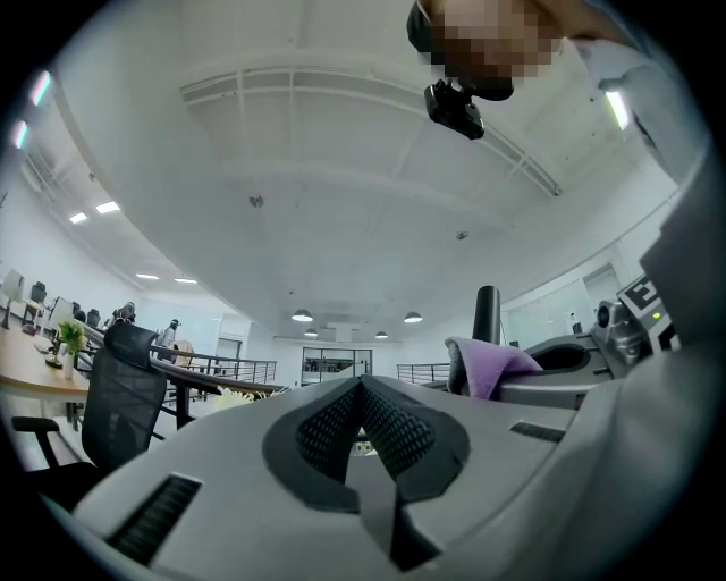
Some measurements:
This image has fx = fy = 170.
From this vantage point, how far off is the cloth at pixel (495, 362)?
A) 0.03 metres
B) 0.11 metres
C) 0.06 metres
D) 0.19 metres
Answer:
B)
What distance separates the lamp at pixel (484, 314) from the camera?
A) 0.13 metres
B) 0.47 metres
C) 0.24 metres
Answer:
C)
how far apart pixel (467, 194) and the lamp at pixel (484, 314)
A) 3.19 metres
B) 5.72 metres
Answer:
A)
Pixel (482, 200) nearer to the lens than pixel (246, 262)?
A) No
B) Yes
Answer:
B)
If I'm looking through this camera, how far away is pixel (271, 305)?
A) 3.28 metres
B) 2.00 metres
C) 5.37 metres
D) 1.22 metres
Answer:
C)
